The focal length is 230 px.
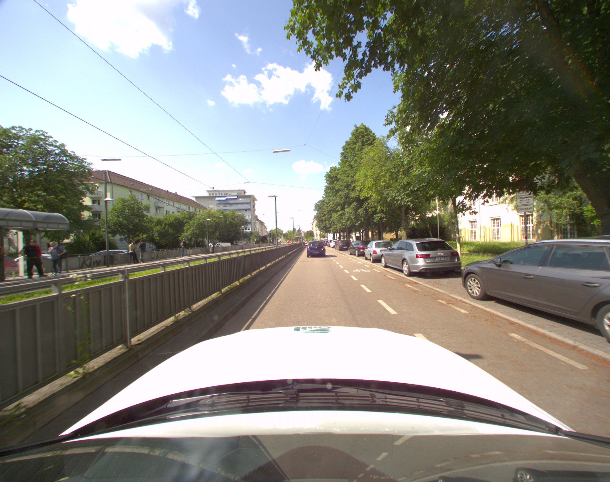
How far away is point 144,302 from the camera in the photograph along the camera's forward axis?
3084mm

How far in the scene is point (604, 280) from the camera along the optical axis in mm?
3130

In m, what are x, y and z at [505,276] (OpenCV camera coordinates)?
(4.01, 0.75, 4.66)

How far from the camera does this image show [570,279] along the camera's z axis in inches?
140

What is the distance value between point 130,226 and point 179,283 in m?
33.5

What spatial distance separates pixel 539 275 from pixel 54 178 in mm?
32624

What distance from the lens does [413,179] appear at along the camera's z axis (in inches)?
270

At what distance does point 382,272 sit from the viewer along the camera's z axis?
10.5 m

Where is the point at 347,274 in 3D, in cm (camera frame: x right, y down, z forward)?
(168, 151, 1021)

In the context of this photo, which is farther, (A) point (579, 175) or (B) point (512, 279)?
(A) point (579, 175)

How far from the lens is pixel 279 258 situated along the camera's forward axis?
16.0m

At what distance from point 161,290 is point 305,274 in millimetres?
6988

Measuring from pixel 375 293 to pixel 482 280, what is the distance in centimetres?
252

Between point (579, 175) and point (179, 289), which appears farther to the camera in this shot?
point (579, 175)

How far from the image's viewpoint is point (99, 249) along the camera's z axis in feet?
95.8

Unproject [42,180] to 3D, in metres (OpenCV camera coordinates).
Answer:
(-24.56, -5.37, 20.99)

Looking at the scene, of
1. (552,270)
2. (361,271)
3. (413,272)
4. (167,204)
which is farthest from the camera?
(167,204)

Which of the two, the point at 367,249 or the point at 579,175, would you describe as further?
the point at 367,249

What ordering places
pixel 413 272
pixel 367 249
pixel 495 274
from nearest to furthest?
pixel 495 274 → pixel 413 272 → pixel 367 249

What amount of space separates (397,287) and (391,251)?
12.8ft

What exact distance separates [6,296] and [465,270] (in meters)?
14.8

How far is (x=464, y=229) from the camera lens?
37.2 m

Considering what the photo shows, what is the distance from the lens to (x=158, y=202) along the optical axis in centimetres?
5804
